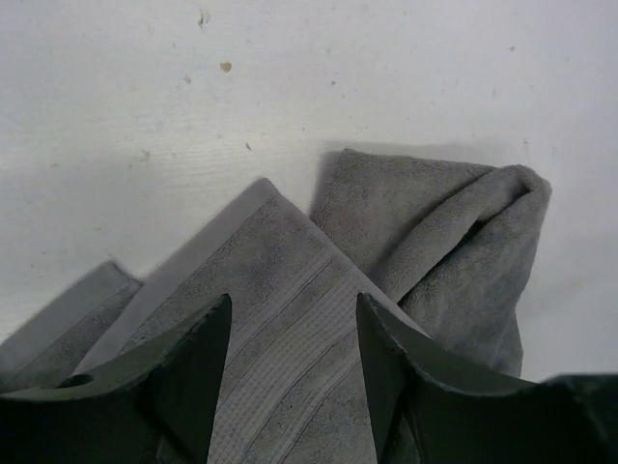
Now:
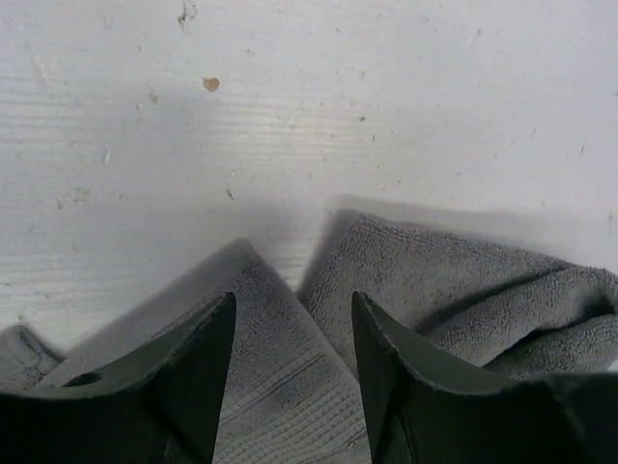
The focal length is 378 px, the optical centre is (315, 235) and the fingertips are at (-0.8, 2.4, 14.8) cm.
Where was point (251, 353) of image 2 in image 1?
[282, 262]
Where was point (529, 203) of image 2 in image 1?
[462, 135]
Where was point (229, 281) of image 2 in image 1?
[257, 211]
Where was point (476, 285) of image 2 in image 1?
[435, 193]
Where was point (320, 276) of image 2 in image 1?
[322, 201]
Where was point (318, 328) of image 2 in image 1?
[327, 237]
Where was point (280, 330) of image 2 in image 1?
[300, 242]
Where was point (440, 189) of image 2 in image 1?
[397, 130]
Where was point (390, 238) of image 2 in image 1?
[368, 161]
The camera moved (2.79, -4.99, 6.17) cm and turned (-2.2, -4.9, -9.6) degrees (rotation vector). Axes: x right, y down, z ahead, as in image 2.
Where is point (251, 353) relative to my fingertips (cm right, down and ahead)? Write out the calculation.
Same point in image 1: (282, 262)
Lens distortion: small
With the camera's turn undone = (282, 262) rotated by (2.2, 4.9, 9.6) degrees = (311, 244)
Parallax in y = 244 - 353 = -109 px
Pixels from centre = 244 - 235 = 9 px
Depth = (focal length * move down - pixels from centre * move ahead) / parallax = (378 * (-4.99) - 9 * 6.17) / (-109) = (-1886.22 - 55.53) / (-109) = -1941.75 / (-109) = 17.8 cm
Right of the camera = (x - centre x) * depth / focal length = (251 - 315) * 17.8 / 378 = -3.0 cm
Down from the camera = (y - centre y) * depth / focal length = (353 - 235) * 17.8 / 378 = 5.6 cm
From the fingertips = (right, down, depth) - fingertips = (-3.0, 5.6, 17.8) - (-0.8, 2.4, 14.8) = (-2.2, 3.2, 3.0) cm
Between the fingers? no
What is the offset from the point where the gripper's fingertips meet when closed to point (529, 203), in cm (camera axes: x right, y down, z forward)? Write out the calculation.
Same point in image 1: (462, 135)
Lens distortion: small
With the camera's turn undone = (462, 135) rotated by (2.2, 4.9, 9.6) degrees = (519, 145)
Parallax in y = 145 - 203 = -58 px
Pixels from centre = 145 - 235 = -90 px
Depth = (focal length * move down - pixels from centre * move ahead) / parallax = (378 * (-4.99) - (-90) * 6.17) / (-58) = (-1886.22 - (-555.3)) / (-58) = -1330.92 / (-58) = 22.9 cm
Right of the camera: about 13.2 cm
Down from the camera: about -2.0 cm
From the fingertips = (right, down, depth) - fingertips = (13.2, -2.0, 22.9) - (-0.8, 2.4, 14.8) = (14.0, -4.4, 8.1) cm
Between the fingers? no
